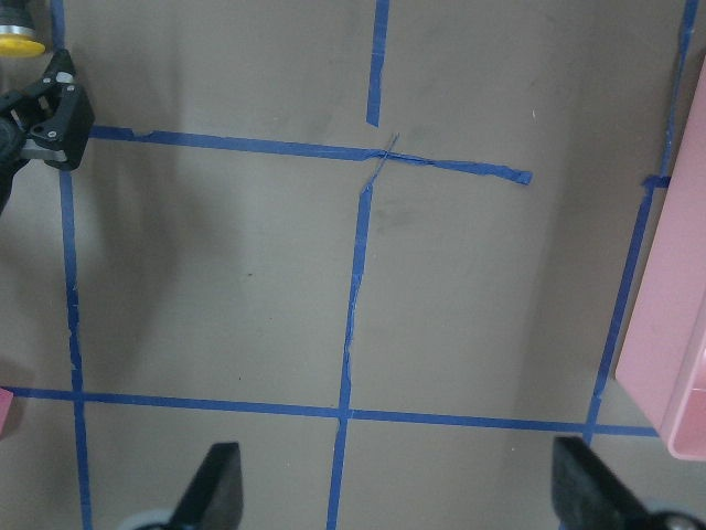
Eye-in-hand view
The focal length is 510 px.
Work out how far point <376, 385> is from the camera's viewpoint. (in millimeters)
470mm
the depth at point <143, 190> (millimeters)?
416mm
What distance is point <338, 322> from the camera at (millimeters)?
452mm
Pick the nearer of point <201, 22> and point <159, 422>.
point <201, 22>
Does the gap between the lens and point <683, 434> exceed 900mm? (Y/N)
N
I'd like to know the distance between point <334, 304> and point <159, 422>. (in millimeters)
200mm
